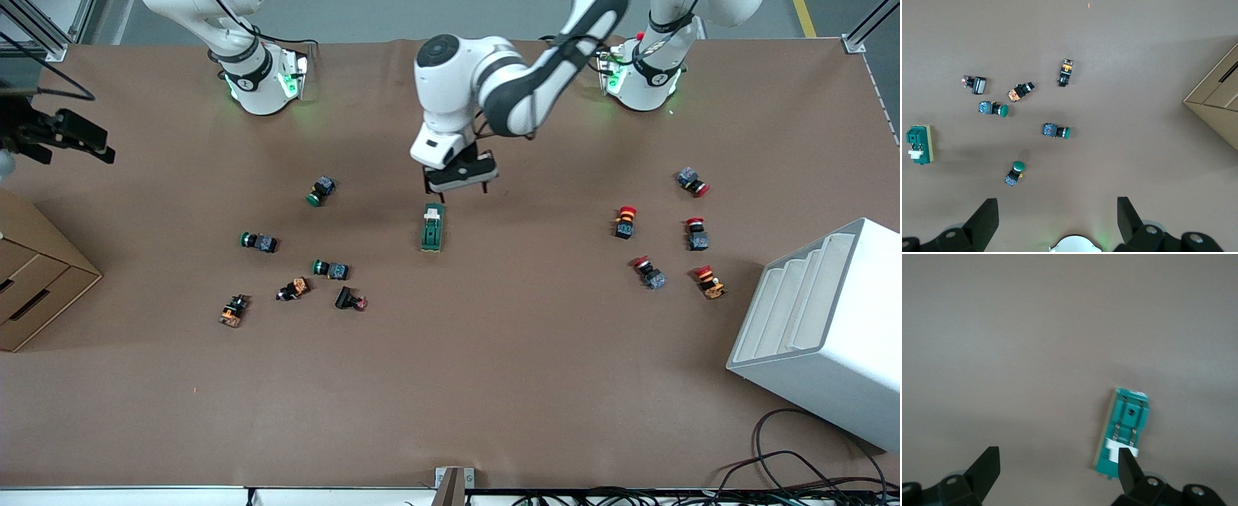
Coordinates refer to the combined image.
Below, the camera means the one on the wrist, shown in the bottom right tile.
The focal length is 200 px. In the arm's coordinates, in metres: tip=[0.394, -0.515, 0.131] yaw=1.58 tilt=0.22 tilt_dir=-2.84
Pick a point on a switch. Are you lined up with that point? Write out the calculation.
Switch: at (1123, 433)
Spot straight below the gripper: (1071, 434)
Error right in the image ≈ 0.071 m
Error up in the image ≈ 0.006 m
Image right, in the arm's axes = (cos(yaw), sin(yaw)) = (cos(1.58), sin(1.58)) = (-0.009, 1.000)
Image up, in the arm's axes = (-sin(yaw), cos(yaw)) = (-1.000, -0.009)
Move = error right × image right + error up × image up = 0.071 × (-0.009, 1.000) + 0.006 × (-1.000, -0.009) = (-0.007, 0.071) m
New position = tip + move = (0.394, -0.515) + (-0.007, 0.071) = (0.387, -0.444) m
Length of the move = √((-0.007)² + 0.071²) = 0.071 m
Lined up (within 0.02 m)? 0.071 ≥ 0.02, so no
